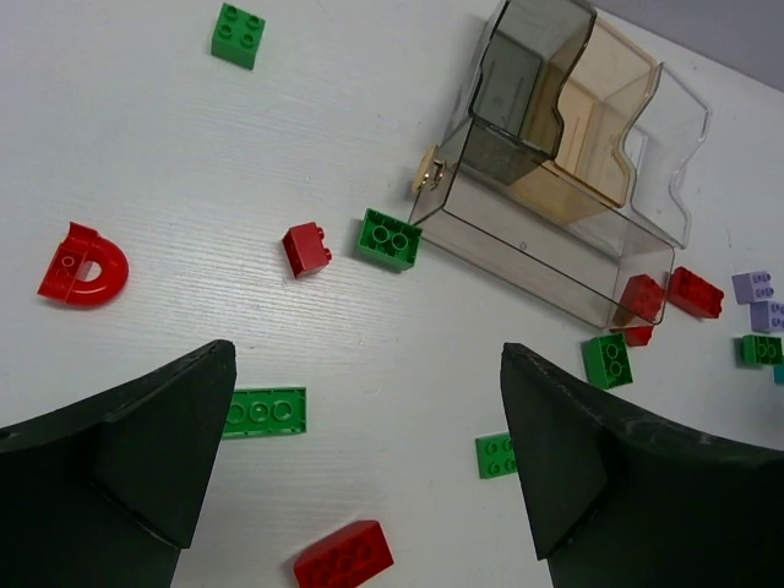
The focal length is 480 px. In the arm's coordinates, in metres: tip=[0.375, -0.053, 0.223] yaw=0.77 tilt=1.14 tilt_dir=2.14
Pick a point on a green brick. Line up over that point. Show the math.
Green brick: pixel (390, 239)
Where the gripper would land: (261, 379)
Error right in the picture ≈ 0.086 m
Error up in the picture ≈ 0.106 m
Picture right, in the arm's axes = (cos(yaw), sin(yaw)) = (cos(0.77), sin(0.77)) = (0.718, 0.696)
Picture up, in the arm's axes = (-sin(yaw), cos(yaw)) = (-0.696, 0.718)
Move = error right × picture right + error up × picture up = 0.086 × (0.718, 0.696) + 0.106 × (-0.696, 0.718) = (-0.012, 0.136) m
Target = tip + move = (0.375, -0.053) + (-0.012, 0.136) = (0.363, 0.083) m
Distance to move = √((-0.012)² + 0.136²) = 0.137 m
Lined up before moving (within 0.02 m)? 0.137 ≥ 0.02, so no
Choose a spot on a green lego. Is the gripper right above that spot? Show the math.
Green lego: pixel (238, 33)
Where the gripper would land: (261, 379)
Error right in the picture ≈ -0.036 m
Error up in the picture ≈ 0.247 m
Picture right, in the arm's axes = (cos(yaw), sin(yaw)) = (cos(0.77), sin(0.77)) = (0.718, 0.696)
Picture up, in the arm's axes = (-sin(yaw), cos(yaw)) = (-0.696, 0.718)
Move = error right × picture right + error up × picture up = -0.036 × (0.718, 0.696) + 0.247 × (-0.696, 0.718) = (-0.198, 0.152) m
Target = tip + move = (0.375, -0.053) + (-0.198, 0.152) = (0.177, 0.099) m
Distance to move = √((-0.198)² + 0.152²) = 0.250 m
Lined up (within 0.02 m)? 0.250 ≥ 0.02, so no
